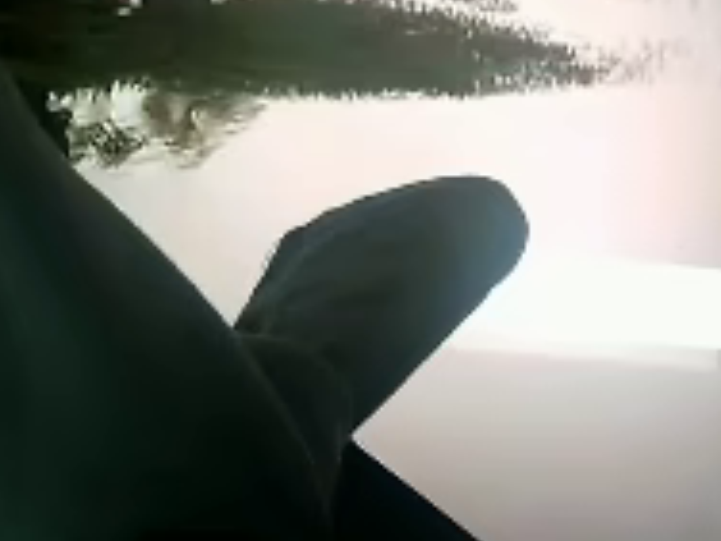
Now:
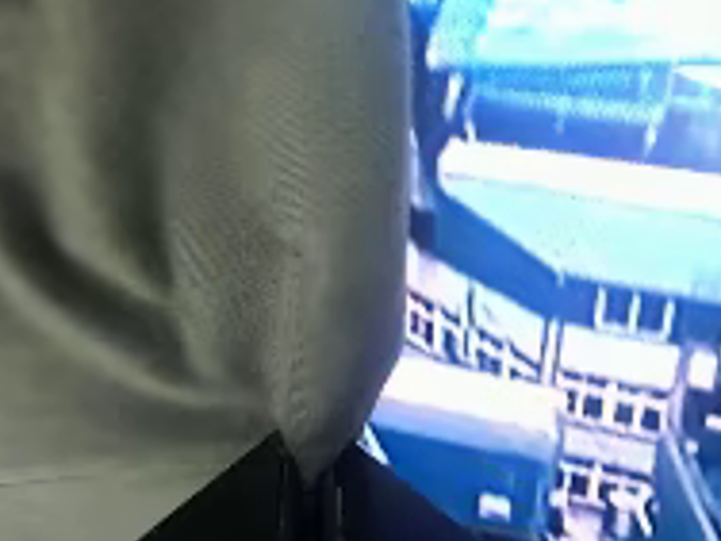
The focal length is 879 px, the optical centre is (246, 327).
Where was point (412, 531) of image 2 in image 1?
on the gripper
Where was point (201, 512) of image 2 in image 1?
on the gripper
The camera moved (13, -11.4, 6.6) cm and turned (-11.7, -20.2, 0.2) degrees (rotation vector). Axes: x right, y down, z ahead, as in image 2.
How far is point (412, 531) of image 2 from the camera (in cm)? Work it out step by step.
Match in image 1: it moves with the camera, so can't triangulate
Depth ≈ 11.9 cm
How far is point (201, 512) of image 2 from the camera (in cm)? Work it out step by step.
Match in image 1: it moves with the camera, so can't triangulate
Depth ≈ 12.6 cm
